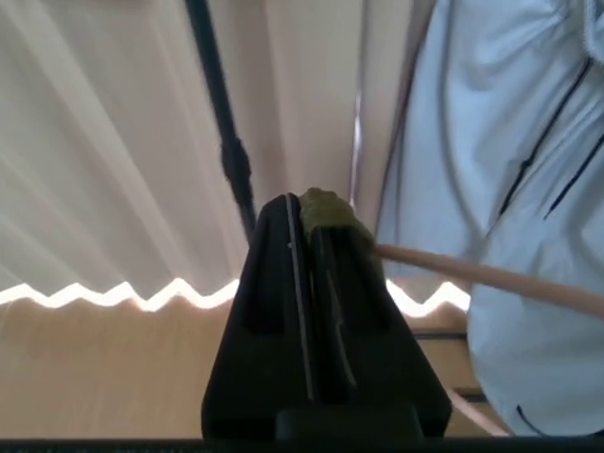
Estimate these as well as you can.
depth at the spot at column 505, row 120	51.0 centimeters
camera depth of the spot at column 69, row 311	132.5 centimeters
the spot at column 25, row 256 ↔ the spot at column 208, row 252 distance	53.2 centimeters
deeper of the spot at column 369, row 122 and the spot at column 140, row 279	the spot at column 140, row 279
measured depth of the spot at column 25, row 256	109.0 centimeters
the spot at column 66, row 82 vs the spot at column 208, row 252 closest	the spot at column 66, row 82
